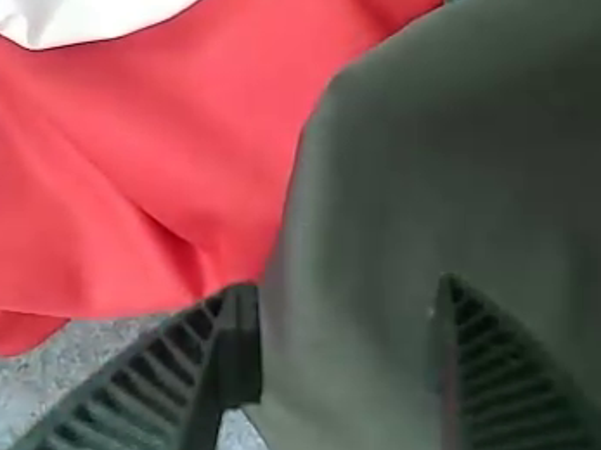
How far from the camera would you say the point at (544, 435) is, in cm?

Roughly 9.4 cm from the viewpoint.

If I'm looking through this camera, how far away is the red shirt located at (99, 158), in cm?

Close to 21.8 cm.

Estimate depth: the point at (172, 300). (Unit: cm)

Maybe 23.5 cm.

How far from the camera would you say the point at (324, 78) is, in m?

Roughly 0.202 m.

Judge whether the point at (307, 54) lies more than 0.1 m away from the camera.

yes

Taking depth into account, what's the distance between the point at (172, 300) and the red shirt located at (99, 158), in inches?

Roughly 1.9 in in a straight line.

